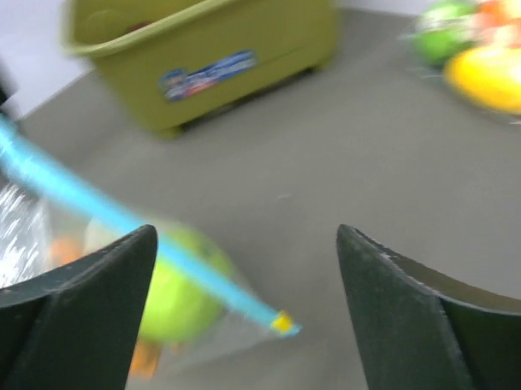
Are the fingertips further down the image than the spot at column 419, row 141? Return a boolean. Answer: True.
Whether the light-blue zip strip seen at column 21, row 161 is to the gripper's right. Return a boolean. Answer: False
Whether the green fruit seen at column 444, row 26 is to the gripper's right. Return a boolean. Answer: True
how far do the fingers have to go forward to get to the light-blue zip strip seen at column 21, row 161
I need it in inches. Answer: 1.5 inches.
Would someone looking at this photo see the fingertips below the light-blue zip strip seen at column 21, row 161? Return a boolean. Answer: True.
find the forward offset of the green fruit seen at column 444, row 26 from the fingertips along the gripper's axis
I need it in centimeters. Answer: 32.1 centimeters.
